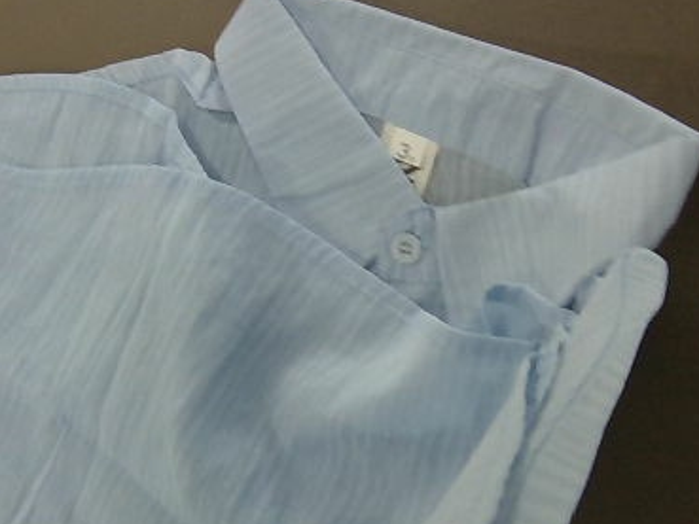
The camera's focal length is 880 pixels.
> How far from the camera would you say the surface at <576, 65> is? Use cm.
About 31.7 centimetres.
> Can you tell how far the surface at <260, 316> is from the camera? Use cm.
About 31.4 centimetres.
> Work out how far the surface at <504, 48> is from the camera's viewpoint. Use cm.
About 32.5 centimetres.
